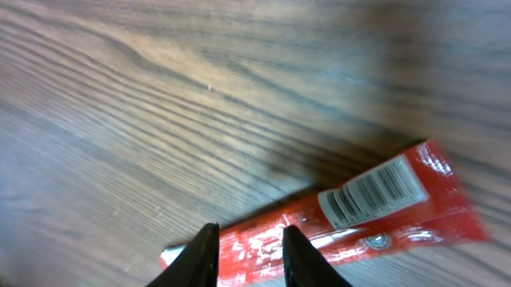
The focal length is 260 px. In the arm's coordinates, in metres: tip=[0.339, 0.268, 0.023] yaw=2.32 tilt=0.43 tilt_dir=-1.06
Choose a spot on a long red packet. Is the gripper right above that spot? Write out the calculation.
Long red packet: pixel (394, 211)
Going straight down, the gripper lands at: (275, 203)
Offset right in the image ≈ 0.046 m
Offset up in the image ≈ 0.010 m (as if seen from straight overhead; perspective puts the point's pixel below the landing spot)
Image right, in the arm's axes = (cos(yaw), sin(yaw)) = (cos(2.32), sin(2.32)) = (-0.681, 0.732)
Image up, in the arm's axes = (-sin(yaw), cos(yaw)) = (-0.732, -0.681)
Move = offset right × image right + offset up × image up = 0.046 × (-0.681, 0.732) + 0.010 × (-0.732, -0.681) = (-0.039, 0.027) m
Target = tip + move = (0.339, 0.268) + (-0.039, 0.027) = (0.300, 0.295) m
Distance to move = √((-0.039)² + 0.027²) = 0.047 m
Lined up (within 0.02 m)? 0.047 ≥ 0.02, so no
